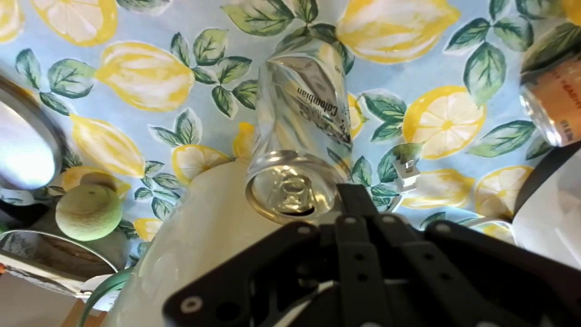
* **depth at the spot at pixel (117, 206):** 40 centimeters
* **distance the spot at pixel (115, 282) to the spot at pixel (305, 204):** 25 centimeters
* **camera-to-spot at pixel (312, 24) distance:** 26 centimeters
